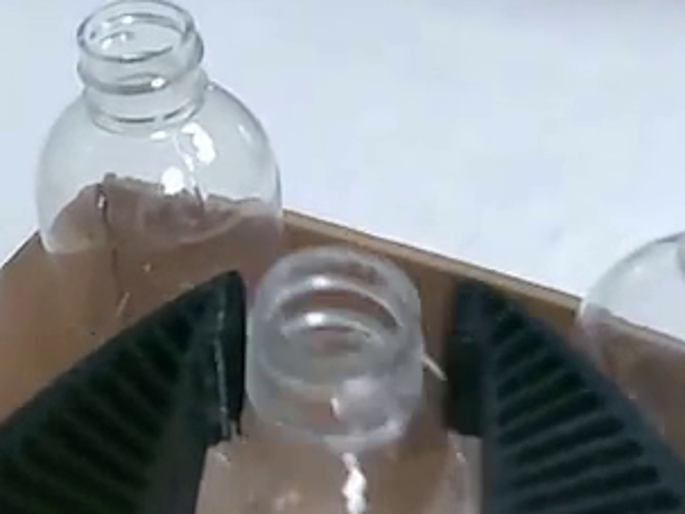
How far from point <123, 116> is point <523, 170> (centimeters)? Roughly 20.7 centimeters in a straight line.
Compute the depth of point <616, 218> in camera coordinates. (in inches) About 12.4 inches.
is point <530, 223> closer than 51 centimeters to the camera yes
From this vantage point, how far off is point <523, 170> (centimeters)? Point <523, 170> sits about 33.3 centimeters away.
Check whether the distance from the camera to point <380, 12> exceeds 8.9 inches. yes
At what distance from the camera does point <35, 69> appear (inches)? Close to 14.5 inches.
